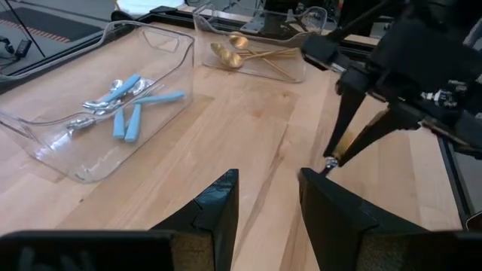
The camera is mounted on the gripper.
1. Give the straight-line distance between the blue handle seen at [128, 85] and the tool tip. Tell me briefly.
Estimated at 16.3 inches.
